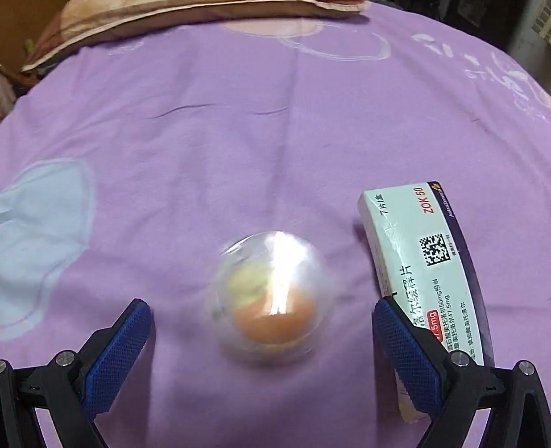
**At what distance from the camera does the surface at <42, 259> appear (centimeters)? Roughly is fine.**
About 12cm

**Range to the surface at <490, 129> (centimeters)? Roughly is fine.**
About 20cm

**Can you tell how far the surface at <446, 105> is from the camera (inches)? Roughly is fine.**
About 8in

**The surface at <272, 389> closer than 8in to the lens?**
Yes

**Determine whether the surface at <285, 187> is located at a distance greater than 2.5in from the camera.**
Yes

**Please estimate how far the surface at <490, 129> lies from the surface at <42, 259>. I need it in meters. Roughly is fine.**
About 0.38m

